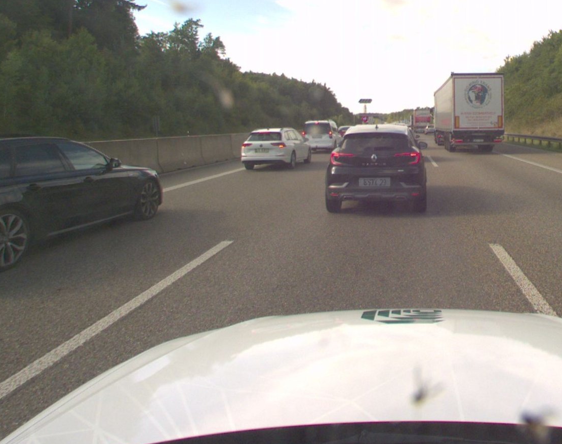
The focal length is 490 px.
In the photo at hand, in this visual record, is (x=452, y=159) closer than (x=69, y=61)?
Yes

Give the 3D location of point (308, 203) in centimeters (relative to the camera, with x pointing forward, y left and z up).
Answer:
(1001, -60, 35)

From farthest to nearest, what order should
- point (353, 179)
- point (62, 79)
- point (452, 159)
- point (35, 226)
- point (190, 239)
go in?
point (62, 79)
point (452, 159)
point (353, 179)
point (190, 239)
point (35, 226)

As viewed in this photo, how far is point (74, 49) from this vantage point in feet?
194

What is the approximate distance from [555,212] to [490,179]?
5.06m

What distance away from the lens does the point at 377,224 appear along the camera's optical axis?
763 cm

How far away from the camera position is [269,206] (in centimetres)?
973

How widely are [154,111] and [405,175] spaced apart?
58.2 m

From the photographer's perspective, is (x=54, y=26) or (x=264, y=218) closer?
(x=264, y=218)

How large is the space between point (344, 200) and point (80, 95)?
47.4 metres

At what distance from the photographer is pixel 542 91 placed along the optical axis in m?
51.9

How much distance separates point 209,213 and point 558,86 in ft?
161

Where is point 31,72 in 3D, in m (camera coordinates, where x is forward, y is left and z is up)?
(50.55, 22.50, 14.14)

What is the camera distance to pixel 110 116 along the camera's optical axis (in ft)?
171

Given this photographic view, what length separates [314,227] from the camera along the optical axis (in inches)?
304

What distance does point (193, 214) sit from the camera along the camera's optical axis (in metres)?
9.46

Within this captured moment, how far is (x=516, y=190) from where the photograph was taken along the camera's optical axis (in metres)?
10.4

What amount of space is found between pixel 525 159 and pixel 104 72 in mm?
55164

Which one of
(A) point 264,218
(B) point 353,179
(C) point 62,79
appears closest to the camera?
(B) point 353,179

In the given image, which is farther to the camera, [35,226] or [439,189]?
[439,189]

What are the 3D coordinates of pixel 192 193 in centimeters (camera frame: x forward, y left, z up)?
(1233, 191, 71)

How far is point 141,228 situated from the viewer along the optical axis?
8423mm

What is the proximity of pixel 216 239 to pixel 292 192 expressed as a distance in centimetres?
459
